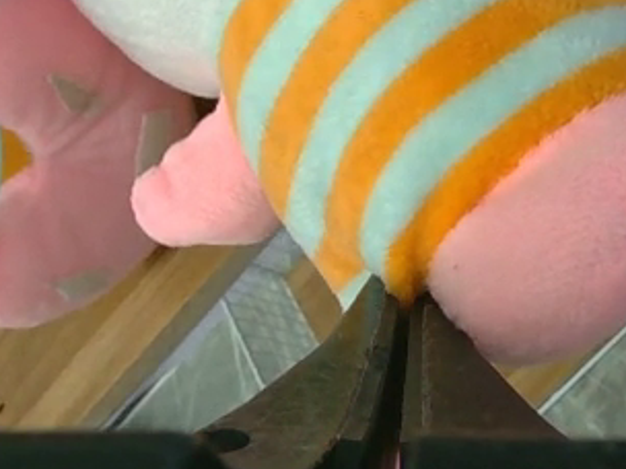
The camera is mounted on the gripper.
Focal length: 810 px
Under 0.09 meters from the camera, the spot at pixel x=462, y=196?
No.

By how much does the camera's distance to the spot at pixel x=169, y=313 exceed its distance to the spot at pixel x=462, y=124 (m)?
Close to 0.139 meters.

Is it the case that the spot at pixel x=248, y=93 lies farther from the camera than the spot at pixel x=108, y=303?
No.

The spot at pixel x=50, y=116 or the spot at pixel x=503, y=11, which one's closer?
Closer: the spot at pixel x=503, y=11

